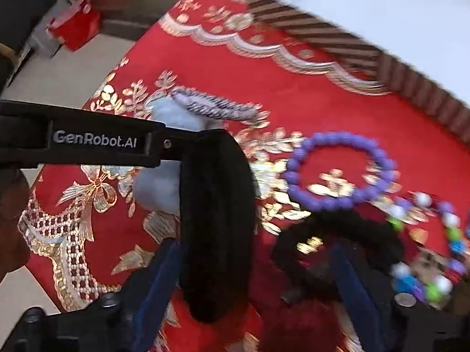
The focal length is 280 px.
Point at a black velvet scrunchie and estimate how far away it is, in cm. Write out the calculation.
Location: (219, 217)
Endpoints: (180, 226), (256, 226)
Size in pixels = 256 - 180 = 76 px
True size: about 4.1 cm
Depth = focal length * true size / size in pixels = 280 * 4.1 / 76 = 15.1 cm
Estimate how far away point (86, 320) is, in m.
0.063
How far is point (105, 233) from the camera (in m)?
0.202
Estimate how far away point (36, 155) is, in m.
0.068
